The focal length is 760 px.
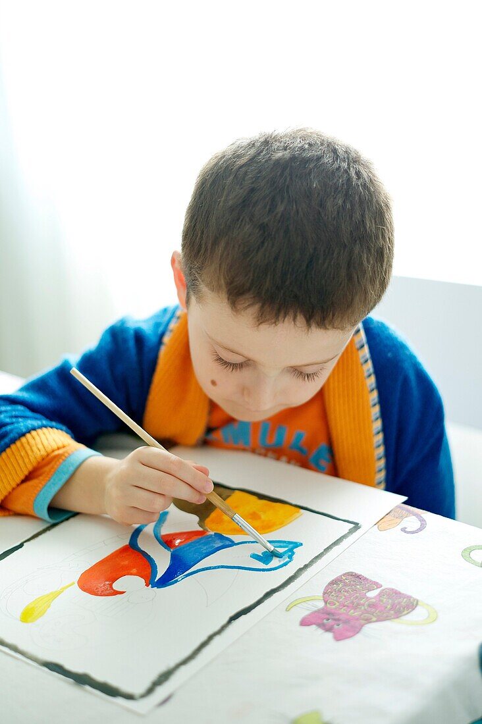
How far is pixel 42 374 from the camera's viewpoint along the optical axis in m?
0.90

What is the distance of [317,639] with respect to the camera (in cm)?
54

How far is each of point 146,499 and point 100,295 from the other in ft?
3.32

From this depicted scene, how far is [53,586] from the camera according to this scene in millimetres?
615

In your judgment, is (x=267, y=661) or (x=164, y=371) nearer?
(x=267, y=661)

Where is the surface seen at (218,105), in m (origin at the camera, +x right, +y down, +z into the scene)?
(-0.04, -0.44, 1.30)

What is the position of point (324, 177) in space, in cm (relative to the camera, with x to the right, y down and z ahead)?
(7, -16, 67)

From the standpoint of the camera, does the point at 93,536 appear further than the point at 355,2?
No

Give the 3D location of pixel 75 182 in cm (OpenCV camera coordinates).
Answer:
(-34, -37, 158)

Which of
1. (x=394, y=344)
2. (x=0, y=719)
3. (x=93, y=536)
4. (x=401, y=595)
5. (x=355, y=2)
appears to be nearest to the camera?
(x=0, y=719)

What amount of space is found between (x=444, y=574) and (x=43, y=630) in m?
0.32

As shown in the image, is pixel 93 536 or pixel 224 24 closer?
pixel 93 536

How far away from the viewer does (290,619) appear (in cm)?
56

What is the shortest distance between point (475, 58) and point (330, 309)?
0.55 metres

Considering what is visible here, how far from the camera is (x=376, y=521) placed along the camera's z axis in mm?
704

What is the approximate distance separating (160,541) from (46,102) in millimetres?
1167

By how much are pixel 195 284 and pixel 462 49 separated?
22.3 inches

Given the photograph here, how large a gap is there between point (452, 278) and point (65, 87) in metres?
0.88

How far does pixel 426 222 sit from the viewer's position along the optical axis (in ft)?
3.74

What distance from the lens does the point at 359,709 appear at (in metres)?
0.47

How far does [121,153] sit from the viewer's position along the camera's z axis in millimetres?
1472

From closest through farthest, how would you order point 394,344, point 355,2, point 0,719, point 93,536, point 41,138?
point 0,719 → point 93,536 → point 394,344 → point 355,2 → point 41,138

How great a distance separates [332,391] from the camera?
0.89 metres
